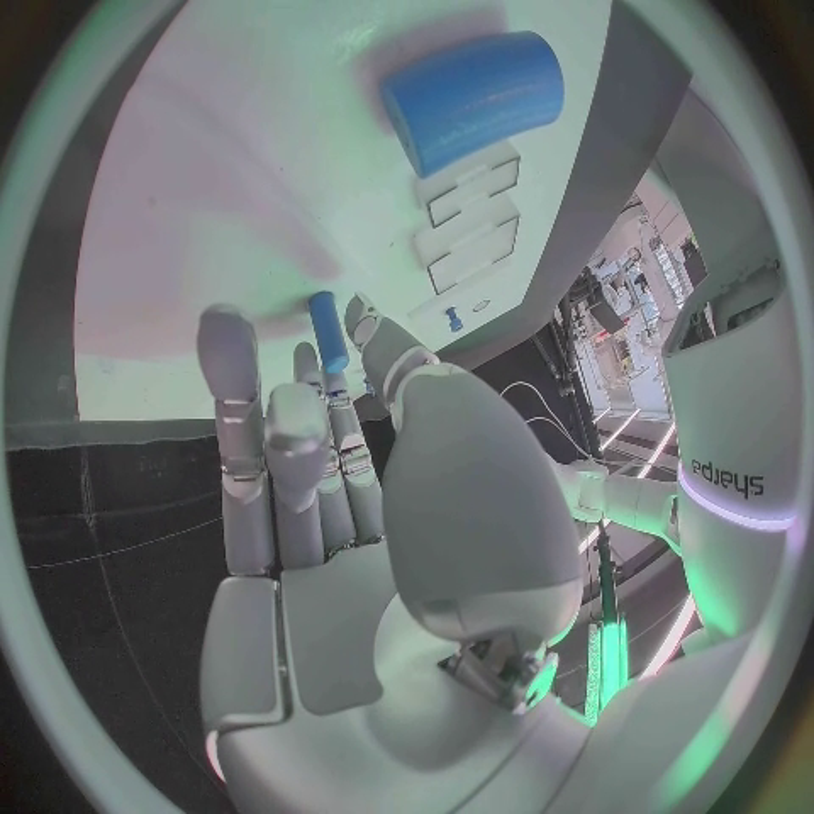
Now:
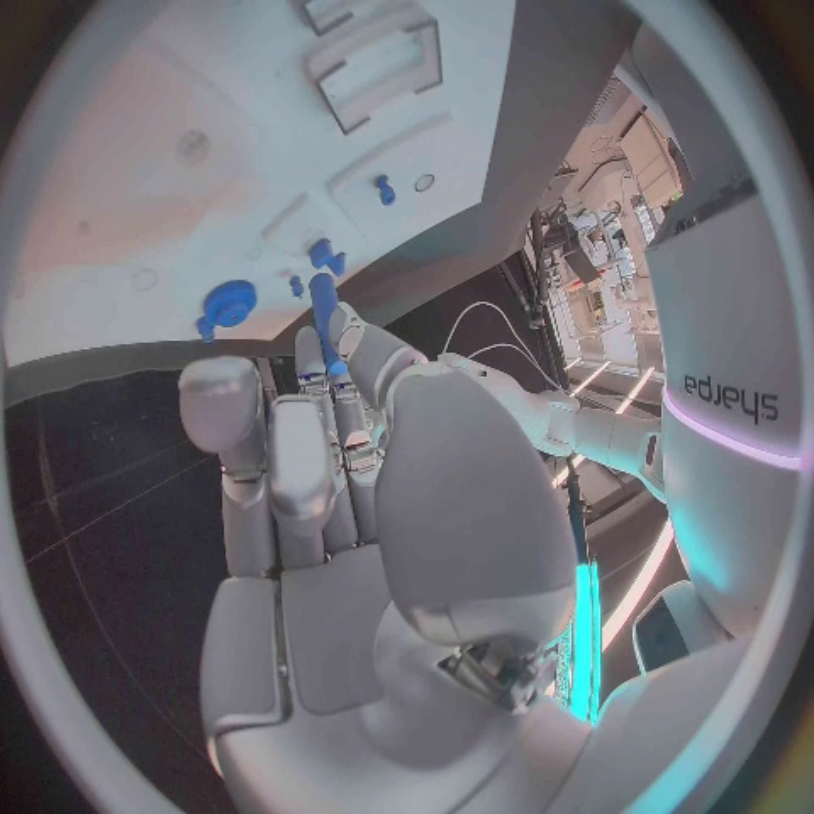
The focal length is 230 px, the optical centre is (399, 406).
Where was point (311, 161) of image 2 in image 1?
[400, 303]
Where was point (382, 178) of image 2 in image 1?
[451, 309]
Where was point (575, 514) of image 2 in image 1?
[606, 575]
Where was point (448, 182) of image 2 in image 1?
[498, 298]
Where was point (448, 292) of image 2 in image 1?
[484, 365]
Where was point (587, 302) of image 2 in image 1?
[614, 352]
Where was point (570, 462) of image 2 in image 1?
[601, 524]
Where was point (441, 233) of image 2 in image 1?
[486, 330]
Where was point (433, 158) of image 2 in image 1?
[490, 287]
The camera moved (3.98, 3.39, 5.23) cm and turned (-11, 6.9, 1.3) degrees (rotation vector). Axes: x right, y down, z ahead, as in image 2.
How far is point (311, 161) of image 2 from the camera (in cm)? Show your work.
Same point in image 1: (400, 303)
Lens distortion: too large to triangulate
Depth ≈ 12.2 cm
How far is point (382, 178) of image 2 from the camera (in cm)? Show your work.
Same point in image 1: (451, 309)
Lens distortion: too large to triangulate
Depth ≈ 16.5 cm
